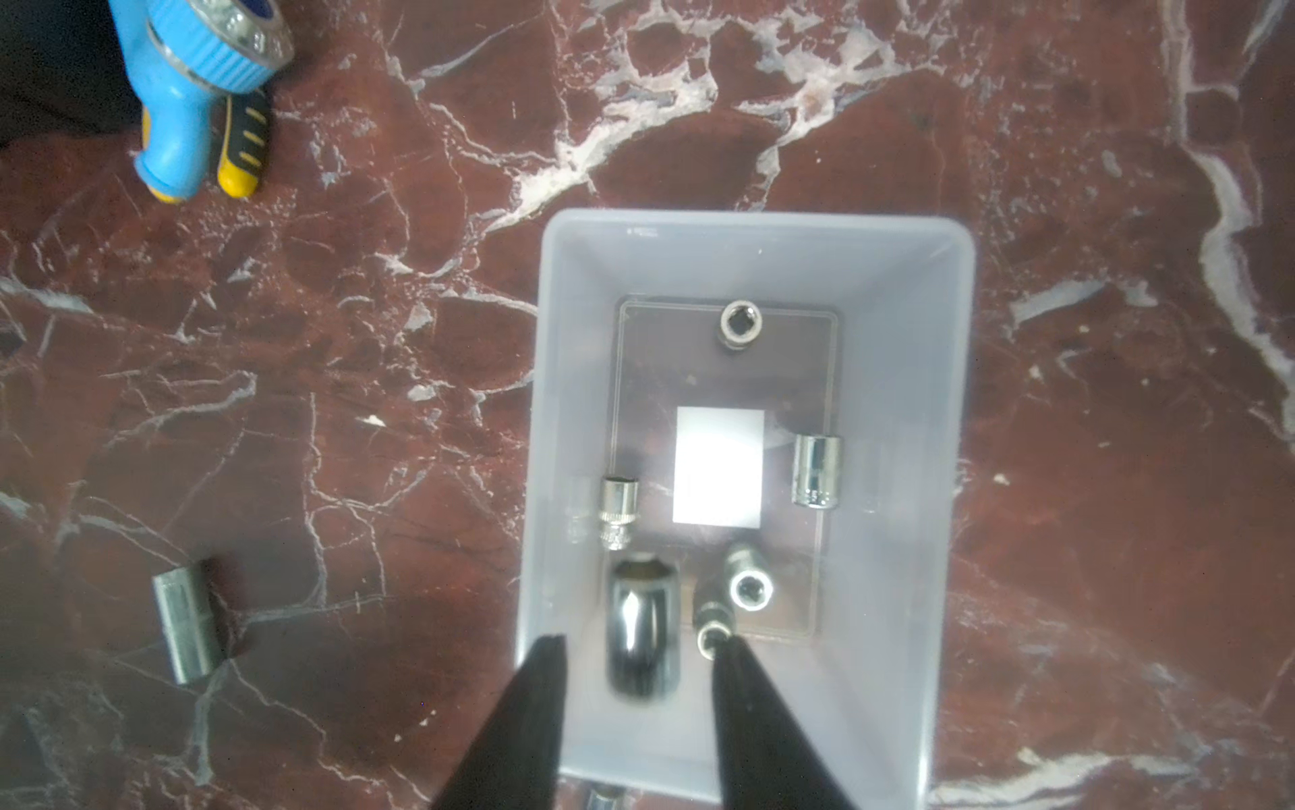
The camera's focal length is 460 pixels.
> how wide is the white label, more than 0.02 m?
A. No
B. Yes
B. Yes
